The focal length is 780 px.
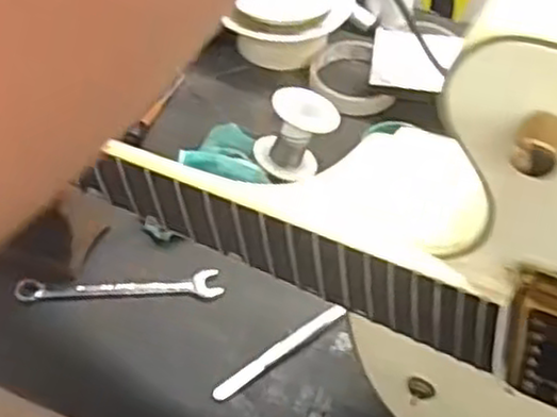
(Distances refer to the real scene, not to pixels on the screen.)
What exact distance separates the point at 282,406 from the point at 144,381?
0.092 meters

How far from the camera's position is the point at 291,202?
390 millimetres

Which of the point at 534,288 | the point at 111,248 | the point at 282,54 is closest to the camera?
the point at 534,288

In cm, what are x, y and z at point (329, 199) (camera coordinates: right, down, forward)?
(2.6, -0.5, 39.0)

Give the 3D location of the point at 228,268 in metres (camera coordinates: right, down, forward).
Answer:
(-0.037, 0.044, 0.570)

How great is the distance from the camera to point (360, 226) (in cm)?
37.6

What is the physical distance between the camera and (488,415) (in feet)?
1.410

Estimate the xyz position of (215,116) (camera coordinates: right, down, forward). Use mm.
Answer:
(-55, -80, 679)

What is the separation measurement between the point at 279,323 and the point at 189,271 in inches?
3.12

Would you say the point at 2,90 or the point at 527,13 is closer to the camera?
the point at 2,90

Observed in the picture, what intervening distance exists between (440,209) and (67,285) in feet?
0.994

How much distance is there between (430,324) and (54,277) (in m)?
0.295

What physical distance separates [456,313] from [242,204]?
0.120 meters

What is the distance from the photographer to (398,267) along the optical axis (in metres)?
0.358

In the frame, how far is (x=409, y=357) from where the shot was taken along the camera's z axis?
1.437 feet

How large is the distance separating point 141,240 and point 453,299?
303mm

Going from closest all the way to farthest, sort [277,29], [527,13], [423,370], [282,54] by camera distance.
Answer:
[527,13]
[423,370]
[277,29]
[282,54]

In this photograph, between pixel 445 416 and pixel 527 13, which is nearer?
pixel 527 13

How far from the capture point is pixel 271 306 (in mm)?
554

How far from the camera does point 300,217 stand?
0.384m

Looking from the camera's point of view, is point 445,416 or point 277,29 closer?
point 445,416

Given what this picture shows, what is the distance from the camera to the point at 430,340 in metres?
0.379

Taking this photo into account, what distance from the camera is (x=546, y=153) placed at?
0.265 metres
